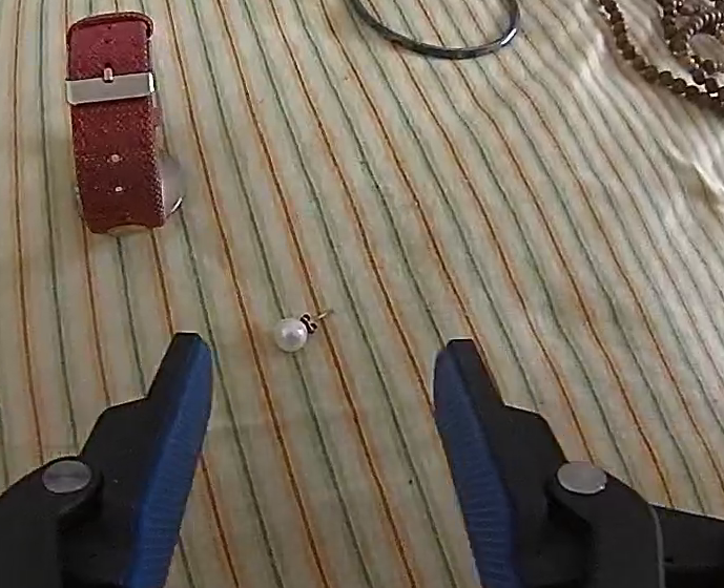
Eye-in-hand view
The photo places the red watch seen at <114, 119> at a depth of 12.7 cm.
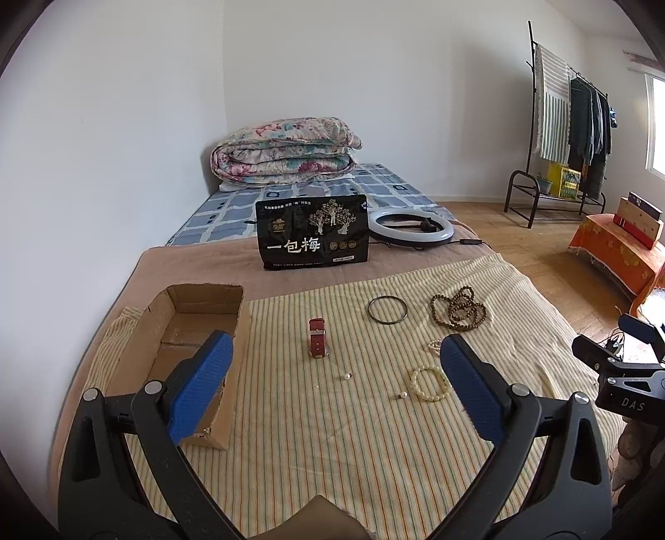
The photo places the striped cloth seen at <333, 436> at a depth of 24.8 cm.
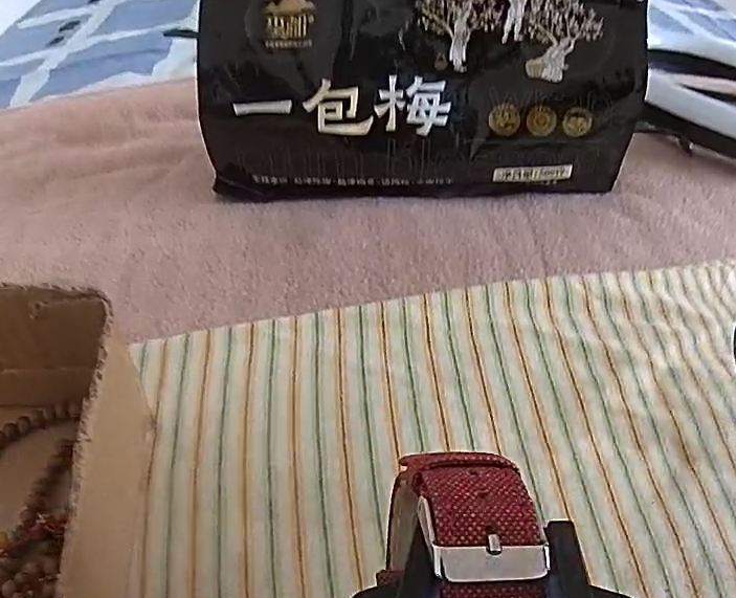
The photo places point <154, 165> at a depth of 38.5 cm.
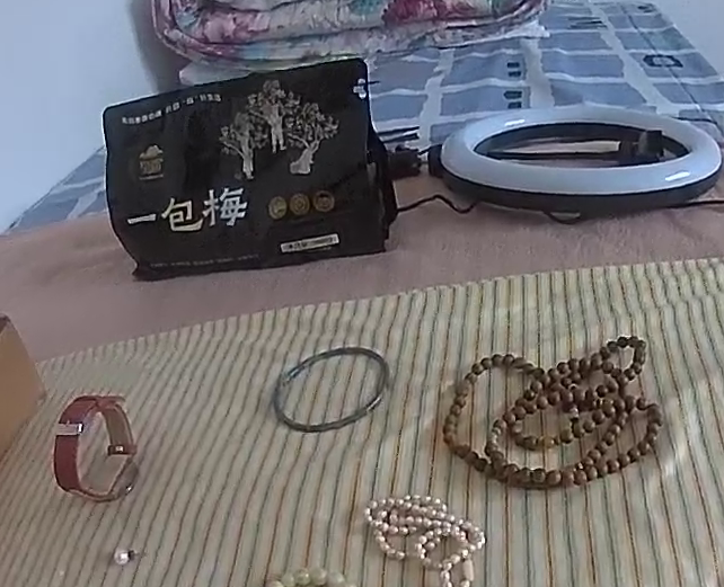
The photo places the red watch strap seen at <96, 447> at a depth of 41.3 cm.
